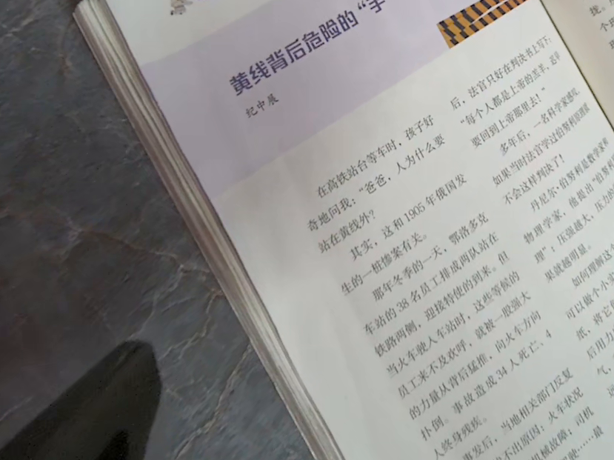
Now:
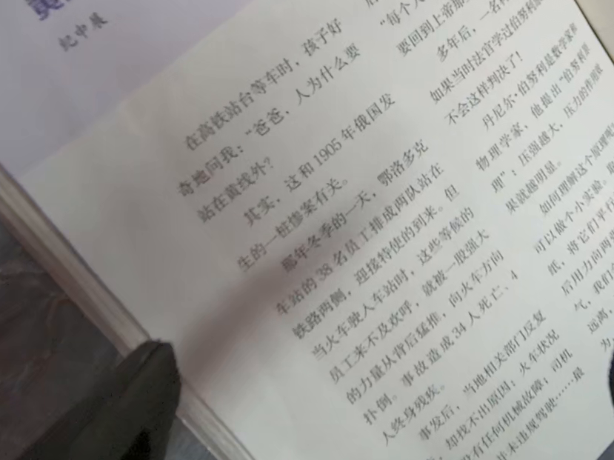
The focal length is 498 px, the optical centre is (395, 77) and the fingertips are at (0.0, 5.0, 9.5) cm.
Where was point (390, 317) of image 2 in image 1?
[448, 352]
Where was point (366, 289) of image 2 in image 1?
[432, 325]
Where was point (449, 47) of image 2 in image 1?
[509, 145]
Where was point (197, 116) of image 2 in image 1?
[327, 173]
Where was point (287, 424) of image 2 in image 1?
[363, 425]
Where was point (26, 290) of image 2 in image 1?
[197, 283]
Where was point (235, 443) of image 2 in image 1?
[325, 431]
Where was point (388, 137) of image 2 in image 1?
[459, 207]
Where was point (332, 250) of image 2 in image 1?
[410, 288]
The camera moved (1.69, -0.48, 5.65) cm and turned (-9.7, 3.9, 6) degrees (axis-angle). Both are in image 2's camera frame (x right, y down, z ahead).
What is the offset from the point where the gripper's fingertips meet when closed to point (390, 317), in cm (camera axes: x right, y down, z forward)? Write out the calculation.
Match in image 1: (448, 352)
Lens distortion: small, but non-square pixels can throw off triangulation
Depth: about 15.4 cm
Right of the camera: about -0.2 cm
Down from the camera: about 7.0 cm
From the fingertips = (right, down, depth) - fingertips = (-0.2, 7.0, 15.4) - (0.0, 5.0, 9.5) = (-0.2, 2.0, 5.9) cm
Would closing now pinch that exact spot? no
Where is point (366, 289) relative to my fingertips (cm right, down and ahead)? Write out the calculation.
Match in image 1: (432, 325)
Lens distortion: small, but non-square pixels can throw off triangulation
Depth: about 15.1 cm
Right of the camera: about -0.9 cm
Down from the camera: about 6.0 cm
From the fingertips = (right, down, depth) - fingertips = (-0.9, 6.0, 15.1) - (0.0, 5.0, 9.5) = (-0.9, 1.0, 5.6) cm
Would closing now pinch that exact spot? no
